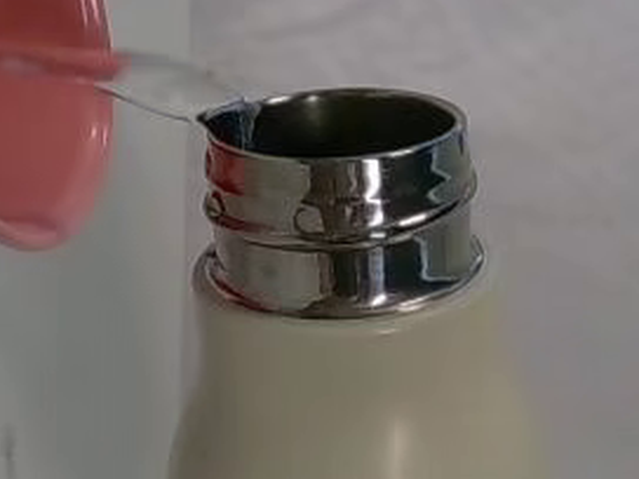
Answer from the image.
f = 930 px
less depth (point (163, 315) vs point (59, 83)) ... point (59, 83)
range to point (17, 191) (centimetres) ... 16.3
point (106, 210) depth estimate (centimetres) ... 38.4
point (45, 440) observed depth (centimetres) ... 31.8
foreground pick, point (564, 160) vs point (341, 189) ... point (341, 189)
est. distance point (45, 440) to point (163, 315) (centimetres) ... 12.3
